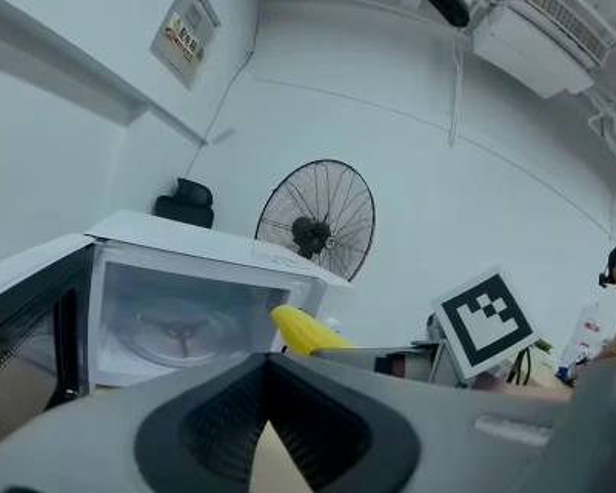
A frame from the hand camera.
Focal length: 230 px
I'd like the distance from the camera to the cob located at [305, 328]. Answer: I'd estimate 25.2 centimeters.
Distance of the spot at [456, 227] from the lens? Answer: Looks like 169.2 centimeters.
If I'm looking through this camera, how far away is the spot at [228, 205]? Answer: 163.6 centimeters or so.
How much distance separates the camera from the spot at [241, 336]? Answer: That's 47.9 centimeters.
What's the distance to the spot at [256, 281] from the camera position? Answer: 34.2 centimeters, roughly.
